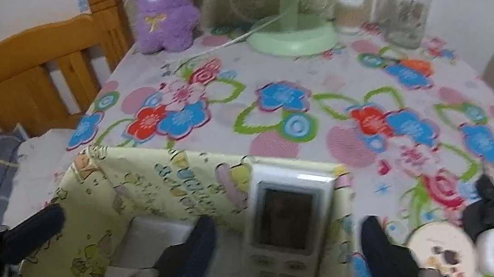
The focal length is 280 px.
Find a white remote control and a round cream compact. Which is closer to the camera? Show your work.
White remote control: pixel (283, 252), depth ≈ 14.8 cm
Round cream compact: pixel (443, 252), depth ≈ 20.5 cm
Compare the depths: 14.8 < 20.5
Closer to the camera: white remote control
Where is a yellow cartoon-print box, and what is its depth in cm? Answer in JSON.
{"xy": [145, 184], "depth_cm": 18.5}
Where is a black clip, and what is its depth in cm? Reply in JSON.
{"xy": [488, 202], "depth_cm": 22.9}
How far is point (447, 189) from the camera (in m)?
0.26
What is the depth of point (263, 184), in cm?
14.6
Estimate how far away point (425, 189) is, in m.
0.26
